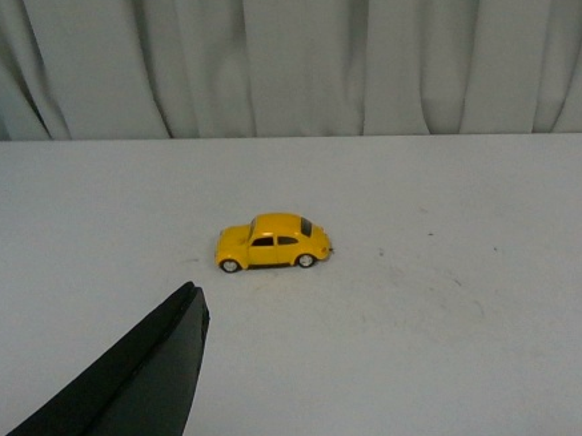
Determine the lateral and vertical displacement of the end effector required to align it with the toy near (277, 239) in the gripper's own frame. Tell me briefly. Go 7.7 centimetres left and 22.7 centimetres down.
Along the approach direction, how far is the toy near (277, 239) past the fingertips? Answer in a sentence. The fingertips would come level with the toy near (277, 239) after a forward move of 30.5 centimetres.
